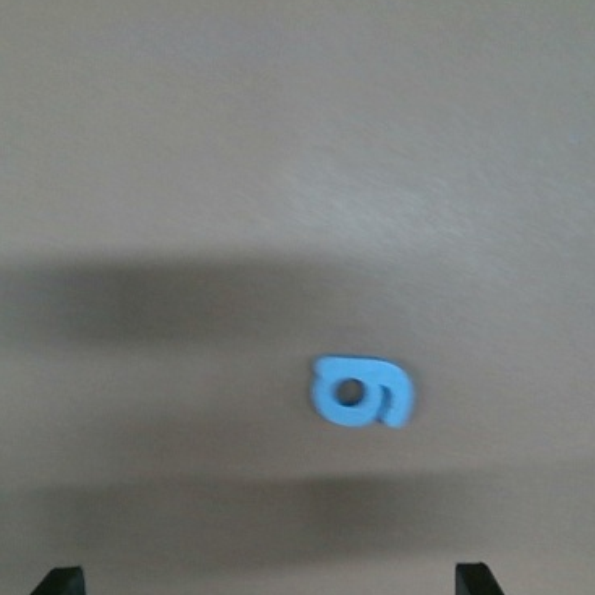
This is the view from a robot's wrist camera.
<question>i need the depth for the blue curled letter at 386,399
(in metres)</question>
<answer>0.226m.</answer>
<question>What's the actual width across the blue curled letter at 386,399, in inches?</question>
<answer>1.0in.</answer>
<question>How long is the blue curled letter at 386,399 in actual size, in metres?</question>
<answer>0.036m.</answer>
